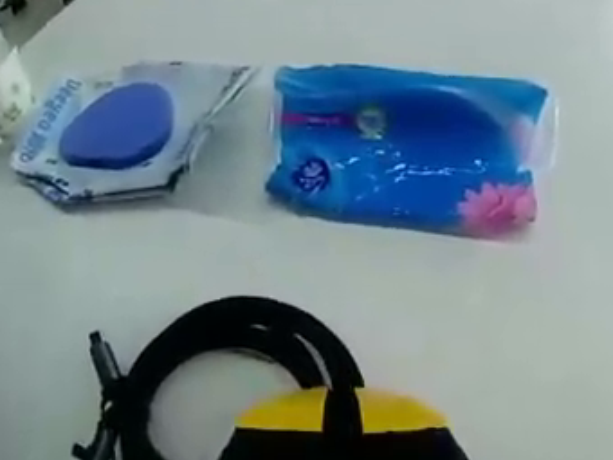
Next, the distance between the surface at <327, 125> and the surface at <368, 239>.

about 6.0 centimeters

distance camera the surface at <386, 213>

about 17.1 centimeters

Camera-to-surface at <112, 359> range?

about 14.8 centimeters

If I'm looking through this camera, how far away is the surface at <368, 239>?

about 17.1 centimeters

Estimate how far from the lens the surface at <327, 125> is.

about 18.4 centimeters

